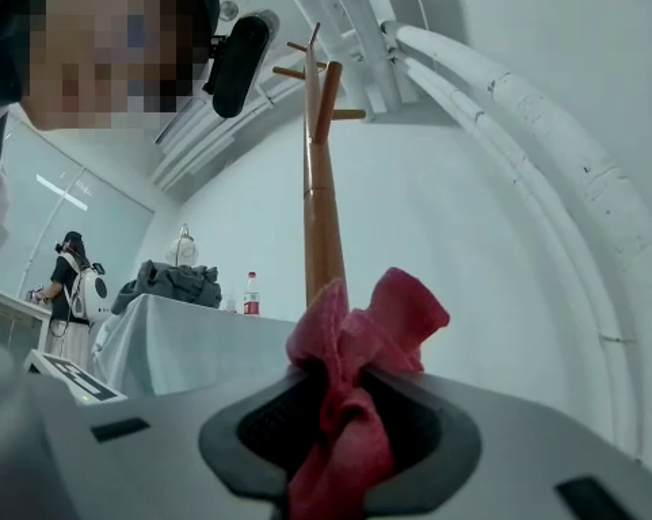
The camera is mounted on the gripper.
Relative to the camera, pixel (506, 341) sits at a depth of 39.2 centimeters.
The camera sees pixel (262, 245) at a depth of 94.9 centimeters.
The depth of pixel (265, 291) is 84.2 centimeters.
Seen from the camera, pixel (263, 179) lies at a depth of 115.4 centimeters.
